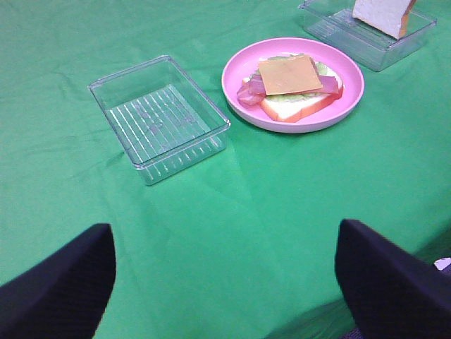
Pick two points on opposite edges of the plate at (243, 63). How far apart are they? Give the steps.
Real size ≈ 20.7 cm
Edges: (222, 85), (363, 85)
Size in pixels = 363 - 222 = 141 px
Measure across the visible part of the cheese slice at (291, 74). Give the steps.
Real size ≈ 8.3 cm
Edges: (262, 79), (316, 71)
Size in pixels = √((316 - 262)² + (79 - 71)²) = 55 px
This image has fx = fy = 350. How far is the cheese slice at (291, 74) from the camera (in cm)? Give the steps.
Distance = focal length · real size / size in pixels = 350 · 8.3 / 55 = 52.8 cm
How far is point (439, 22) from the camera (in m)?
0.659
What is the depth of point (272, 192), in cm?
43.0
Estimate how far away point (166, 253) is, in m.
0.384
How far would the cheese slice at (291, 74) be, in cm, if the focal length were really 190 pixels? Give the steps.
Distance = focal length · real size / size in pixels = 190 · 8.3 / 55 = 28.7 cm
